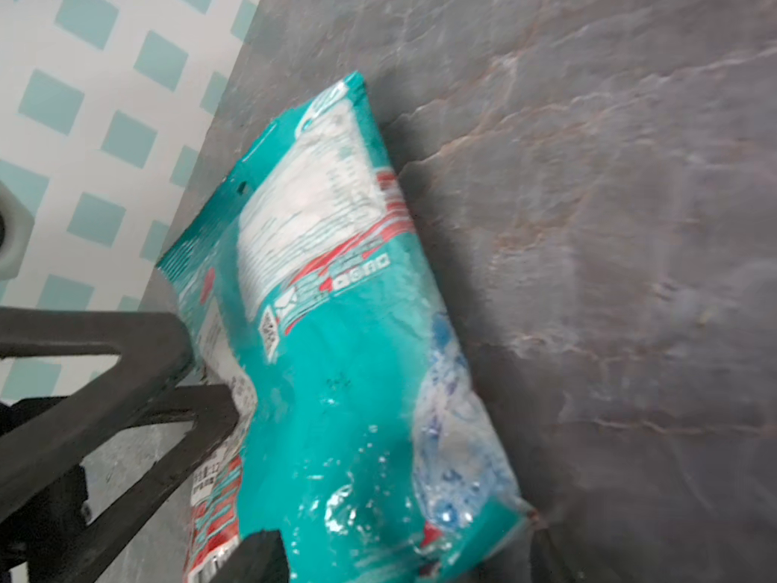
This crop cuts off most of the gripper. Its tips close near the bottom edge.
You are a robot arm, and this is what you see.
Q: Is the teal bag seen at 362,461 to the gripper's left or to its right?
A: Left, as far as I can tell.
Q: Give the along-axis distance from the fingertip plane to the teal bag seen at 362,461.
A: The teal bag seen at 362,461 is 2.3 cm ahead.
